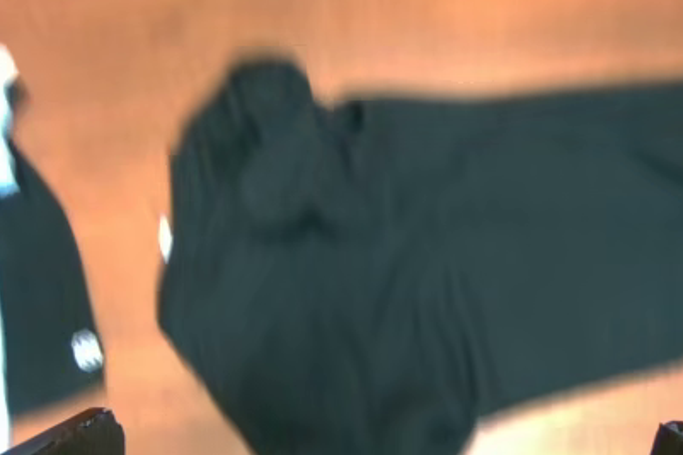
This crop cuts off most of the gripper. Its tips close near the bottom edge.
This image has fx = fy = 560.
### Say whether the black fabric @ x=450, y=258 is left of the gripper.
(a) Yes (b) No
(b)

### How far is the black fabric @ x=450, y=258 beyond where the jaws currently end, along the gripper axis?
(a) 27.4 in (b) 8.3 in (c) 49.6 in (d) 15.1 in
(d)

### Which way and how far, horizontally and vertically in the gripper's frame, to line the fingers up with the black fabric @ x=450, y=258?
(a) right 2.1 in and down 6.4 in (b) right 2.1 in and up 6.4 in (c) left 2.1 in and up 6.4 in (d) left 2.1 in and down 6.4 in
(a)

